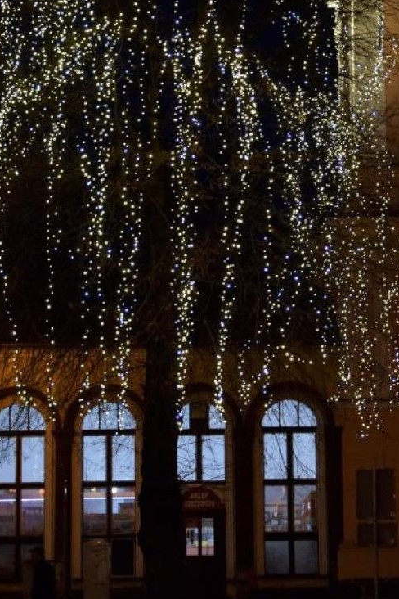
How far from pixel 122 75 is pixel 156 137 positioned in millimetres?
1192

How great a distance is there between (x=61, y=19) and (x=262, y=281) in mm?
5119

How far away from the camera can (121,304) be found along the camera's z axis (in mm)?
24225

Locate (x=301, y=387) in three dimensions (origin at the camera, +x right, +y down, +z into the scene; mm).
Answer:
(2092, 1806, 33128)

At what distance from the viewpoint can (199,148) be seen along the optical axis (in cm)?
2415

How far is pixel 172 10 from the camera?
997 inches

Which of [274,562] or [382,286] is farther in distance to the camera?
[274,562]

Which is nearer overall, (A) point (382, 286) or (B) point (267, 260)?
(B) point (267, 260)

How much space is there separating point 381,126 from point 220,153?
9532 millimetres

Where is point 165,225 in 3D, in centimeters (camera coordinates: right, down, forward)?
(-50, -110, 2400)

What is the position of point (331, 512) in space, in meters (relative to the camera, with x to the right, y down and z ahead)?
(2.95, 4.76, 35.96)

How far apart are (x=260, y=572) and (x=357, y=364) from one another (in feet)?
22.3

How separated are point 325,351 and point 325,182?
14.4ft

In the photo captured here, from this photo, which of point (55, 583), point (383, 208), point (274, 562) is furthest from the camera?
point (274, 562)

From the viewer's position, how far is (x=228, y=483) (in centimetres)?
3651

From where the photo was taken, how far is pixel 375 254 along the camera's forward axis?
26.9 meters

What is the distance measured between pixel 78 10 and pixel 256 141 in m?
3.43

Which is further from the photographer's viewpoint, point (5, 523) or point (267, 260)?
point (5, 523)

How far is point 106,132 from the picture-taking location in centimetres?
2421

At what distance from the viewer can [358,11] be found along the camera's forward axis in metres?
26.7

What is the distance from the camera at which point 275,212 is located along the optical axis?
79.5 ft

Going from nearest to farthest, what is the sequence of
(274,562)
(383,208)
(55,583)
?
(55,583)
(383,208)
(274,562)

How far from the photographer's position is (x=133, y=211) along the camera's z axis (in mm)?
23678
